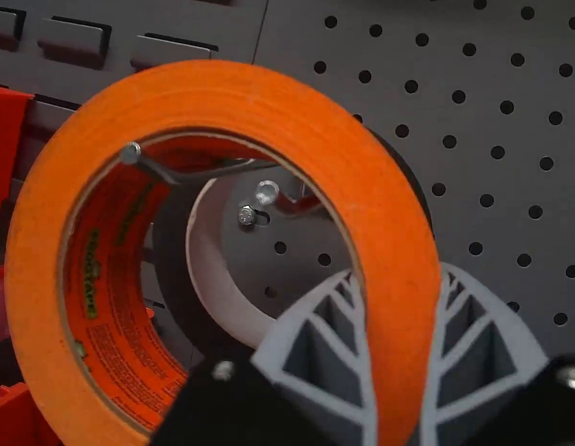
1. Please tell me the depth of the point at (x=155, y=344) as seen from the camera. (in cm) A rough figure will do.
approximately 16 cm
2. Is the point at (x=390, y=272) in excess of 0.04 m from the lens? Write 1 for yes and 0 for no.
1
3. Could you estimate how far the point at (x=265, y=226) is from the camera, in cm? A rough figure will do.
approximately 26 cm
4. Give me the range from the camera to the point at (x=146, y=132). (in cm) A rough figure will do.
approximately 12 cm
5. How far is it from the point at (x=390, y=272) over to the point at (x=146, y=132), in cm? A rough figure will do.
approximately 7 cm
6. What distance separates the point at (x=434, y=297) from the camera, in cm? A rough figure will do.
approximately 11 cm
